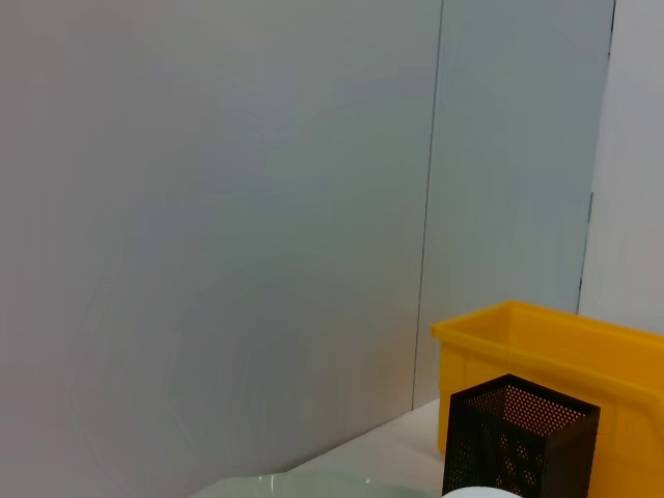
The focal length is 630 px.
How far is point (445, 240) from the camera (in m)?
0.660
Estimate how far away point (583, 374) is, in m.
0.458
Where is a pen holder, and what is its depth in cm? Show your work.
Position in the image: (519, 441)
Edges: (447, 432), (594, 443)
Apparent span = √((594 - 447)² + (443 - 432)²) = 147 px
Real span ≈ 9.6 cm
Depth = focal length × real span / apparent span = 630 × 9.6 / 147 = 41.1 cm
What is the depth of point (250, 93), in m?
0.450
